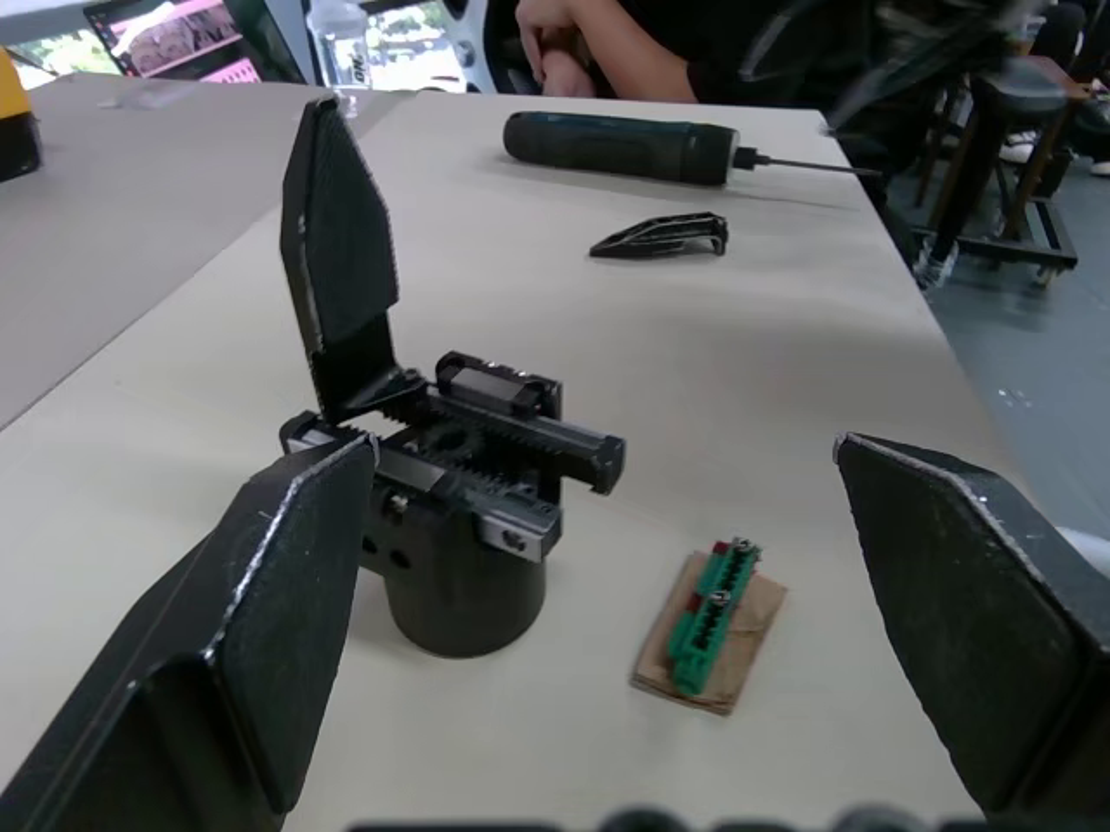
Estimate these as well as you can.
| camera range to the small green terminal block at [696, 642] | 18.4cm |
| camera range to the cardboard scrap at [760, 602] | 20.6cm |
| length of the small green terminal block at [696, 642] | 4.7cm |
